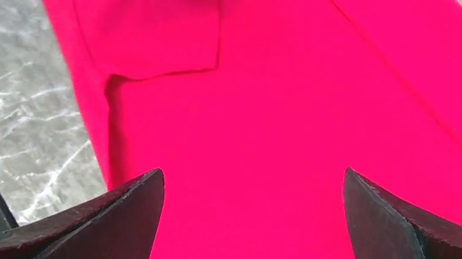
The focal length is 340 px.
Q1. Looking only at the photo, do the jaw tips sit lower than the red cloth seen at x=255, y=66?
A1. Yes.

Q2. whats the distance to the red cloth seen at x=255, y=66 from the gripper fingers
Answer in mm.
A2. About 182mm.

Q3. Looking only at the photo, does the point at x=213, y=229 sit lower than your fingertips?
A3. Yes.

